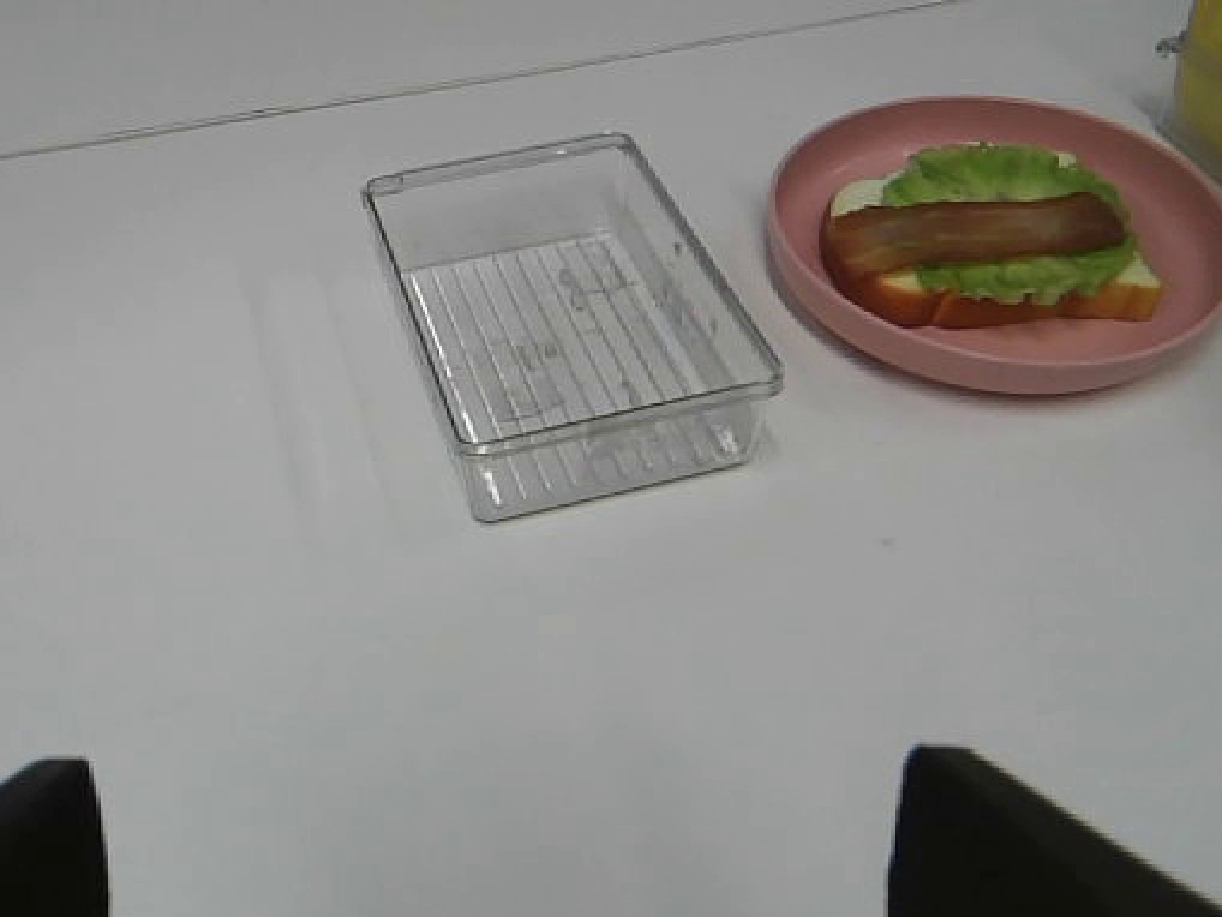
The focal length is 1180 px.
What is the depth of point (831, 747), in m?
0.405
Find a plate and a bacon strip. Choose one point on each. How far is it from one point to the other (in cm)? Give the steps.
Plate: pixel (1189, 241), depth ≈ 55.8 cm
Bacon strip: pixel (875, 241), depth ≈ 54.5 cm
Gap across the image ≈ 15.0 cm
Depth gap = 55.8 - 54.5 = 1.3 cm
Total distance = sqrt(gap across the image^2 + depth gap^2) = sqrt(15.0^2 + 1.3^2) = 15.1 cm
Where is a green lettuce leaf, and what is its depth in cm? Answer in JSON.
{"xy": [961, 169], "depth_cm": 57.6}
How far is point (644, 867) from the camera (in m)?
0.378
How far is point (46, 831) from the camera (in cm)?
10.5
